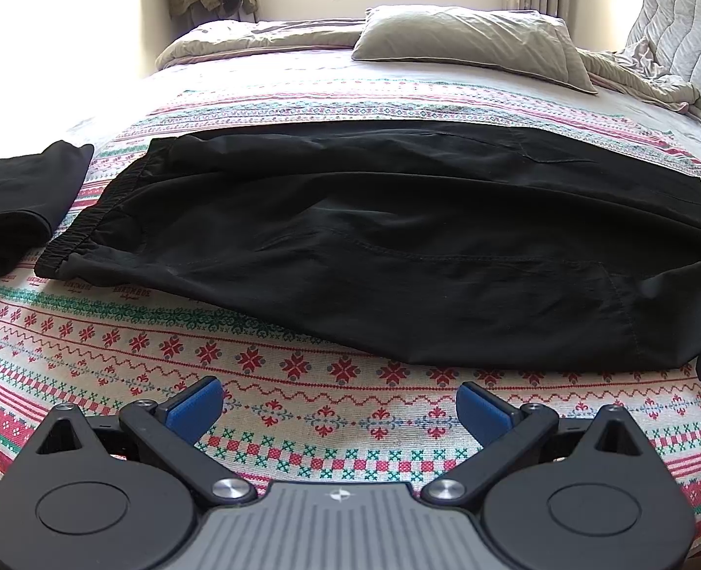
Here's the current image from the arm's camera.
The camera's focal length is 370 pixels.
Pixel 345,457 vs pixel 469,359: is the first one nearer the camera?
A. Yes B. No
A
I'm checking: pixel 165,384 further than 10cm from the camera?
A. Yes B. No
A
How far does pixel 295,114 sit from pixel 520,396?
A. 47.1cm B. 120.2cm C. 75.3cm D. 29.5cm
A
